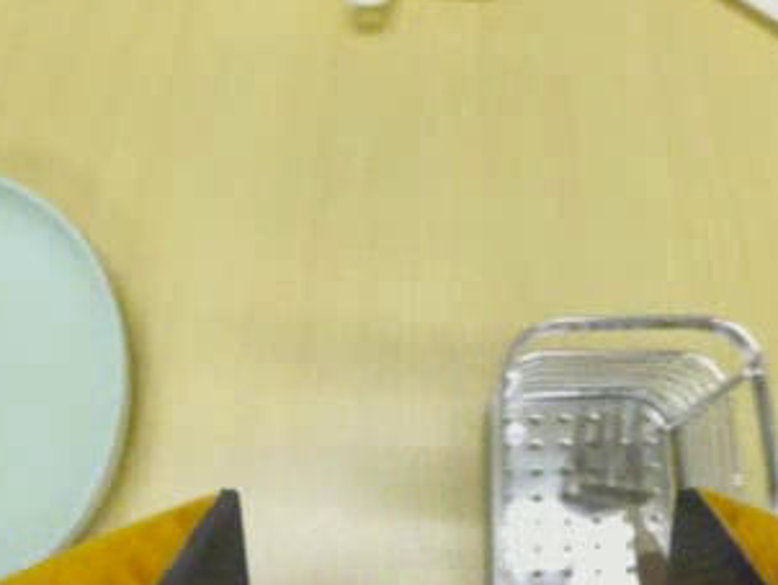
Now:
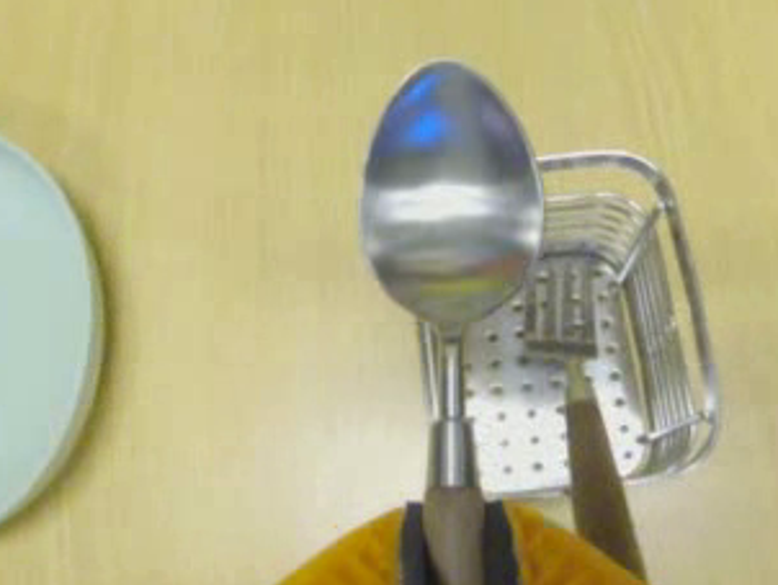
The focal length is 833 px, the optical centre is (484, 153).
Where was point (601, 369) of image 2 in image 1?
[646, 514]
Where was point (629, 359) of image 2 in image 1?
[667, 504]
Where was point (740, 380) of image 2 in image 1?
hidden
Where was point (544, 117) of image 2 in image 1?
[603, 253]
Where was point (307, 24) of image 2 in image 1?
[372, 126]
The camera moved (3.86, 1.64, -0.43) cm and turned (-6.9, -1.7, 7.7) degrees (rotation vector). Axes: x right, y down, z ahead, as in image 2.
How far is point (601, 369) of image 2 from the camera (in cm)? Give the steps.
Match in image 1: (646, 514)
Lens distortion: too large to triangulate
Estimated depth ≈ 29.2 cm
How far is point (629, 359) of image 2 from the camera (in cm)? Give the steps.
Match in image 1: (667, 504)
Lens distortion: too large to triangulate
Estimated depth ≈ 29.4 cm
